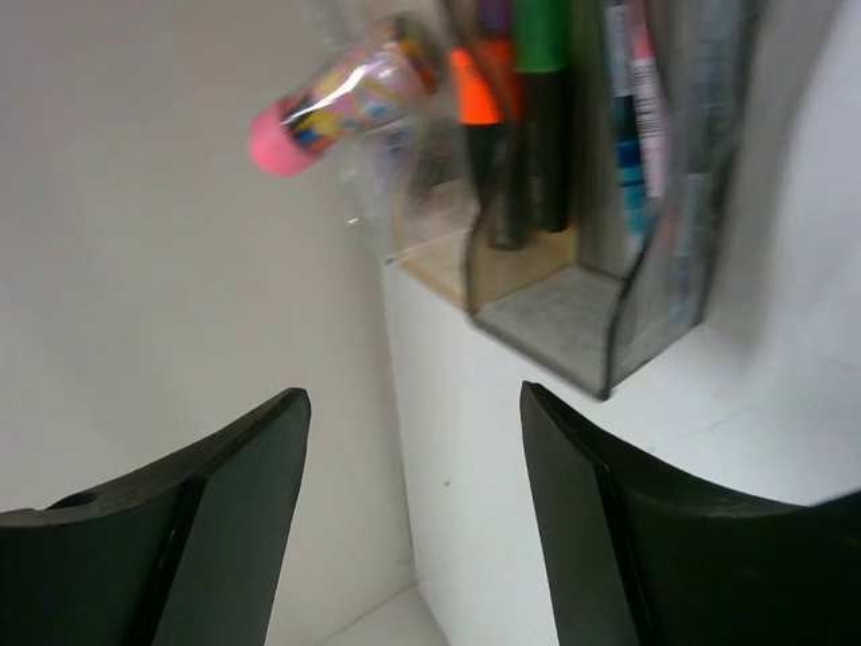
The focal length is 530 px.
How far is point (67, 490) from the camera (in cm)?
50.2
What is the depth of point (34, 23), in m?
0.318
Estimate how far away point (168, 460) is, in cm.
9.3
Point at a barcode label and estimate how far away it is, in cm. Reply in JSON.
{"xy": [647, 100], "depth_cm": 18.5}
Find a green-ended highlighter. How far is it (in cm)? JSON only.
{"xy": [542, 20], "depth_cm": 20.6}
